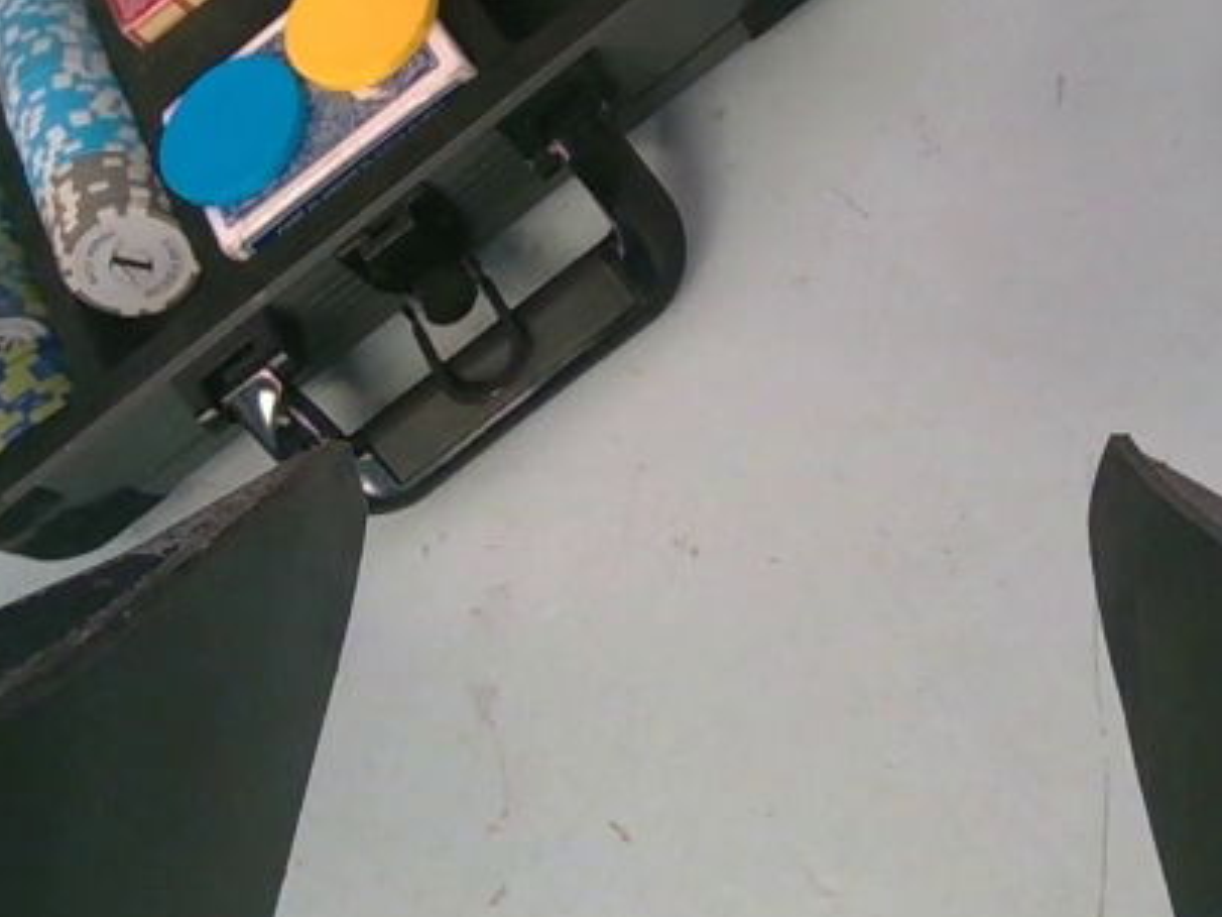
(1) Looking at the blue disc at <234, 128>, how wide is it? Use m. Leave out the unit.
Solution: 0.050
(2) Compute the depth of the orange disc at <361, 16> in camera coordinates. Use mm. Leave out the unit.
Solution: 389
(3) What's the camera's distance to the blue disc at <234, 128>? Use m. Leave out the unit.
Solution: 0.390
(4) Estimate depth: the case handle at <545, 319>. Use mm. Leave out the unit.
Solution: 377
